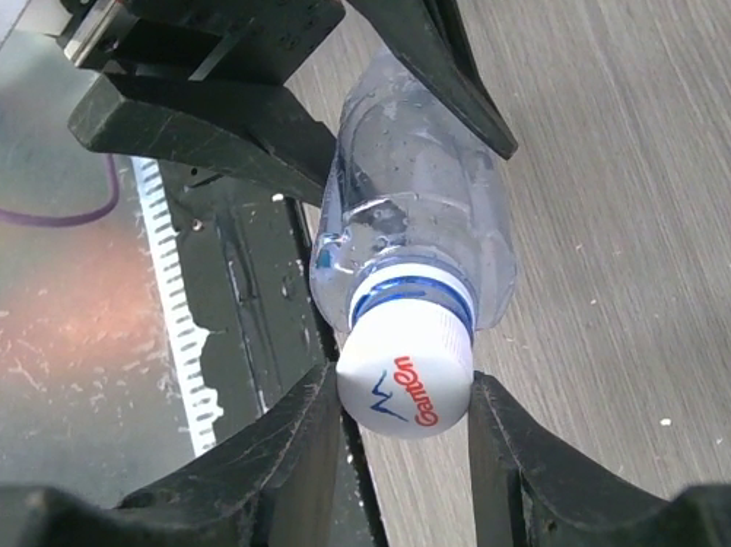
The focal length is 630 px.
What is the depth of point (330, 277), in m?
0.17
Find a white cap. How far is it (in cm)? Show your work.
Location: (406, 353)
Endpoints: (404, 299), (404, 438)
Apparent size = 438 - 299 = 139 px
Real size ~ 3.1 cm
Distance = focal length * real size / apparent size = 630 * 3.1 / 139 = 14.1 cm
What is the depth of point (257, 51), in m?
0.21
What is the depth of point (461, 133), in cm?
20.8
